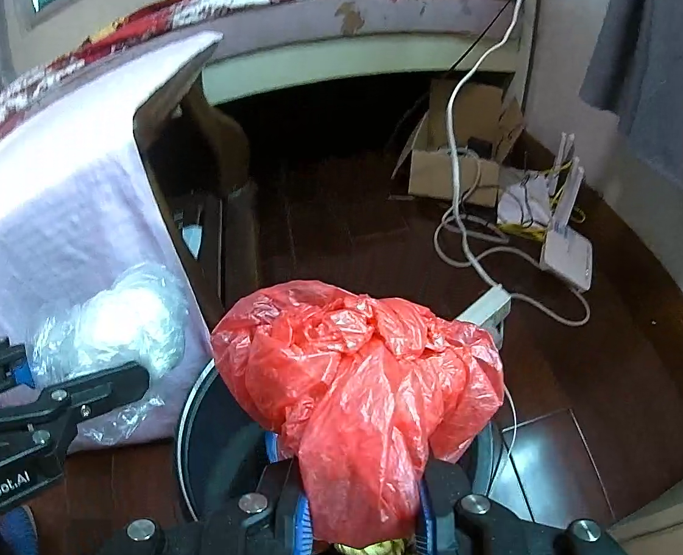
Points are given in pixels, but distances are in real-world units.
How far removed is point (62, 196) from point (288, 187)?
2.436 ft

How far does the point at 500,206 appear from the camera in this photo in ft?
2.470

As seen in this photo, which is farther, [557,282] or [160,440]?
[557,282]

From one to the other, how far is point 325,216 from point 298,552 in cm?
79.5

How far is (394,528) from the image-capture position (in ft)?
0.260

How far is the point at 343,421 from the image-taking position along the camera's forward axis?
0.088 metres

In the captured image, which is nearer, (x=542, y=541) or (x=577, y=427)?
(x=542, y=541)

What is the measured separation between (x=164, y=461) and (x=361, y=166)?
32.23 inches

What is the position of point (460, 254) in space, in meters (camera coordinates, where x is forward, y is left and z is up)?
(0.713, -0.232, 0.050)

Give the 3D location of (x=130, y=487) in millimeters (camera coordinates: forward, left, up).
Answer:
(452, 342, -313)

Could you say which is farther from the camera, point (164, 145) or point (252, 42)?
point (164, 145)

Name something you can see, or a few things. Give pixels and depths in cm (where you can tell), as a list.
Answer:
- crumpled red plastic bag (363, 378): 9.5 cm
- white router (570, 256): 63.6 cm
- clear bag (119, 329)

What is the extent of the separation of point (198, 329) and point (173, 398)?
0.139 m

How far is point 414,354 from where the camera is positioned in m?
0.104

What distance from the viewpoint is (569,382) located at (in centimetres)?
50.4

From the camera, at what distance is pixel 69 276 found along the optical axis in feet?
0.839

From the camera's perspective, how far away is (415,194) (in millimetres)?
855

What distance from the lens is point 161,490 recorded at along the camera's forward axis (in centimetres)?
44.9
